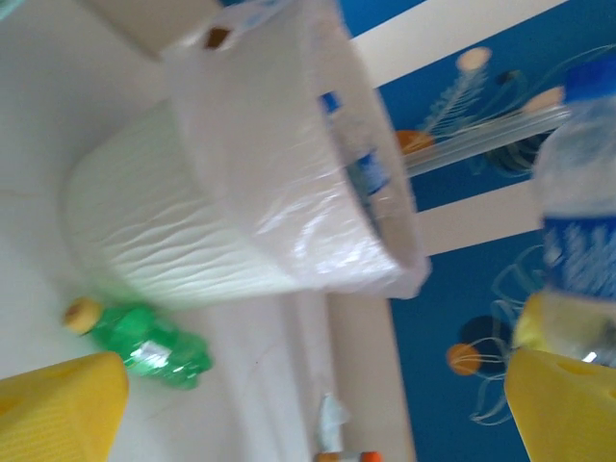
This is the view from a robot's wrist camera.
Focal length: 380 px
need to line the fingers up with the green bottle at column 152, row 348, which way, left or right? Left.
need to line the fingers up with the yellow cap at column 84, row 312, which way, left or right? Left.
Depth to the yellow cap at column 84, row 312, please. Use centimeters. Approx. 32.8cm.
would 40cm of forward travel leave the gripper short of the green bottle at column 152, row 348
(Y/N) N.
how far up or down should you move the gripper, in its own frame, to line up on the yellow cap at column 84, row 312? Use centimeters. 13.5cm down.
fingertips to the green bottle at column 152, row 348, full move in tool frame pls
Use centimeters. 15.3cm to the left; 18.7cm down; 20.6cm forward.
